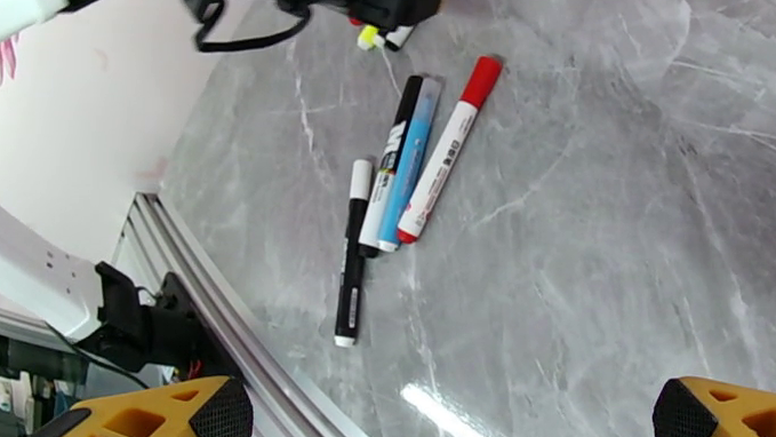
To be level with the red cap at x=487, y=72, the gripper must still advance 28.2 cm.
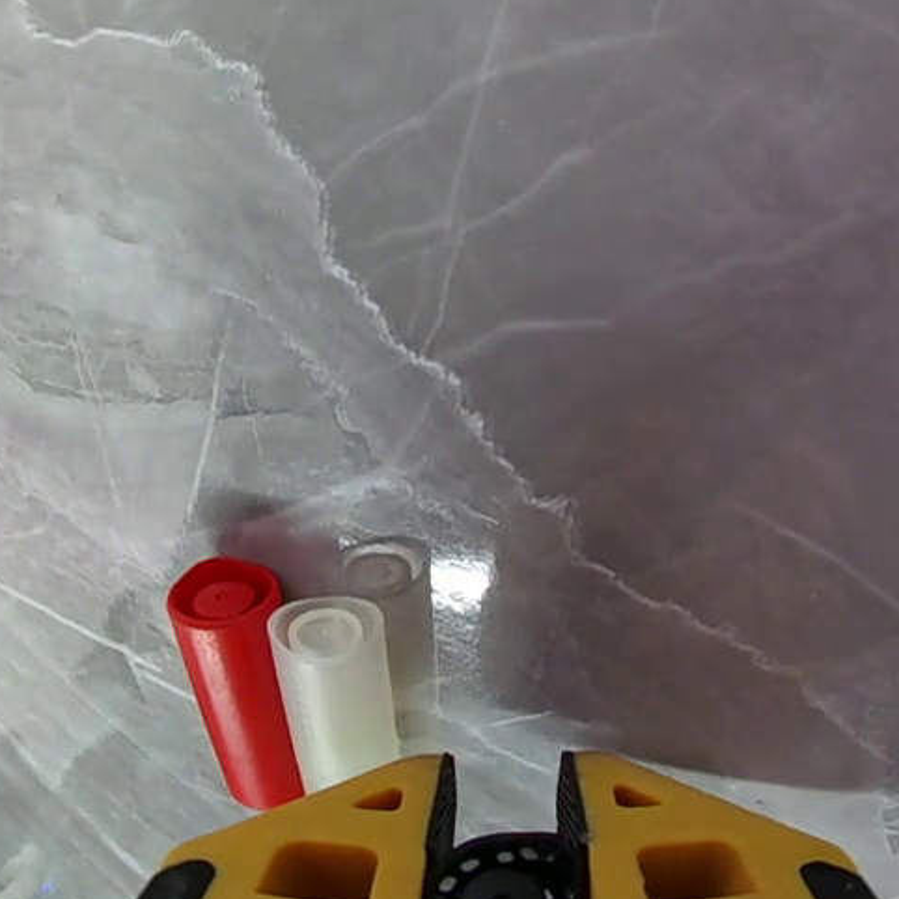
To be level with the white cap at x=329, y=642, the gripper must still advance 1.3 cm.
